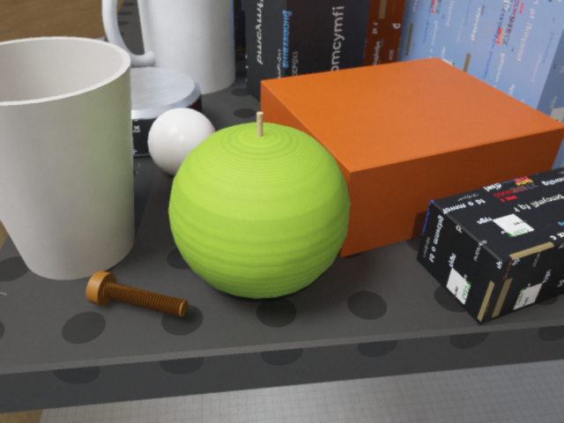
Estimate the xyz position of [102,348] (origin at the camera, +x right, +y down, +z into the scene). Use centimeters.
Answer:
(-7.6, 5.8, 21.7)

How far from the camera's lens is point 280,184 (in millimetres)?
198

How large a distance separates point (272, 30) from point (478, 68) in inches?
5.73

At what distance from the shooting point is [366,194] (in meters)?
0.25

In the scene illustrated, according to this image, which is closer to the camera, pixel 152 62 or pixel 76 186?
pixel 76 186

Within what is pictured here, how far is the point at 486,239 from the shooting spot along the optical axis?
0.22 m

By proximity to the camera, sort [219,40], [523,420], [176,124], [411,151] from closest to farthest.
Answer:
[411,151] → [176,124] → [219,40] → [523,420]

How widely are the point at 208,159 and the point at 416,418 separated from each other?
3.763ft

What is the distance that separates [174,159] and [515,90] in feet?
0.70

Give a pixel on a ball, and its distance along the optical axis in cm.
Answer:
(177, 137), 30.0 cm

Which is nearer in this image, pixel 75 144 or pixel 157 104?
pixel 75 144

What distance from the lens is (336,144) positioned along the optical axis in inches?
10.12

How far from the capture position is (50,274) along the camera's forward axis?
0.25m

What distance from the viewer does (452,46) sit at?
36.8 centimetres

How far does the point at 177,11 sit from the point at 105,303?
25.4cm

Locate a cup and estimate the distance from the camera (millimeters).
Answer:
(66, 154), 205 millimeters

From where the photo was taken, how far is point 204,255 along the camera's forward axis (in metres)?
0.21

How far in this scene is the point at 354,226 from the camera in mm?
258

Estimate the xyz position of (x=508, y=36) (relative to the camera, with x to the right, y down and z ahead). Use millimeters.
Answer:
(140, -108, 317)
